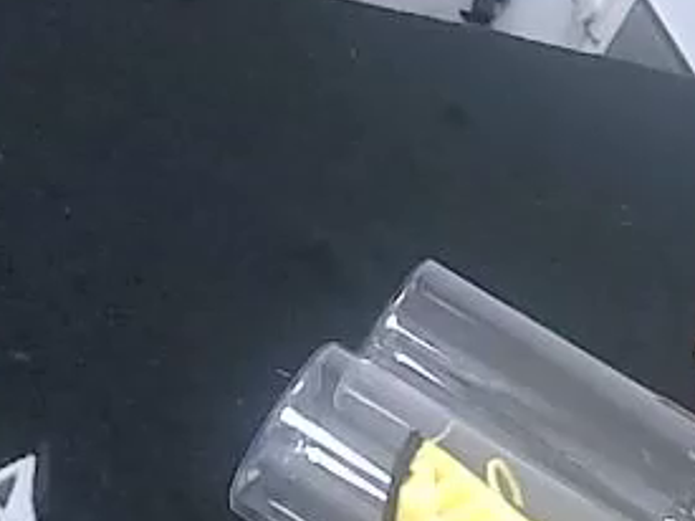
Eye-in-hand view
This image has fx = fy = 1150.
Work out how far the surface at (420, 236) is from the camera's viewpoint. In inches, please. Roughly is fine. Format: JSON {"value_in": 14}
Work out how far the surface at (531, 244) is from the camera's viewpoint. In inches, please. Roughly is fine. Format: JSON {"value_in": 15}
Work out how far the surface at (658, 198) is from the camera's viewpoint. In inches, please. Roughly is fine. Format: JSON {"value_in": 16}
Work out how far the surface at (205, 122) is from the camera's viewpoint. In inches, please. Roughly is fine. Format: JSON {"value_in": 14}
